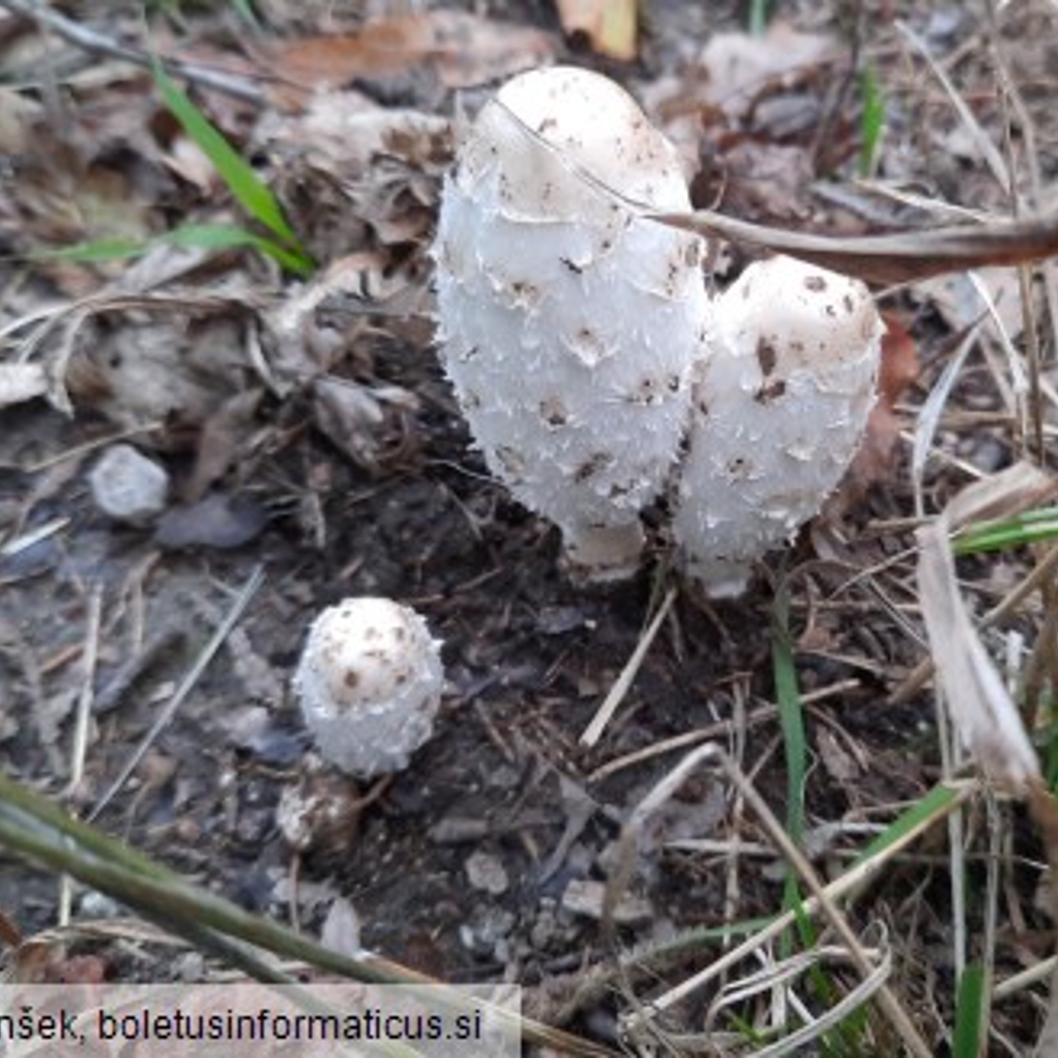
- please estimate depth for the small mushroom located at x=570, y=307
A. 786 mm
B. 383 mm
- B.
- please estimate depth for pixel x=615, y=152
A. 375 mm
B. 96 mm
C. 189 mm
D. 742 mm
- A.
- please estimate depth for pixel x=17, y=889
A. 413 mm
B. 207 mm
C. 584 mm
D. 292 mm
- A.
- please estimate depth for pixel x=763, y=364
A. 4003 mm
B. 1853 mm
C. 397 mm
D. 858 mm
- C.
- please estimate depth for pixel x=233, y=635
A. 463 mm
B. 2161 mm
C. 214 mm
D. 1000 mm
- A.
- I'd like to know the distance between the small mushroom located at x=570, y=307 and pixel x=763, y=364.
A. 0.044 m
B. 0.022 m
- A.
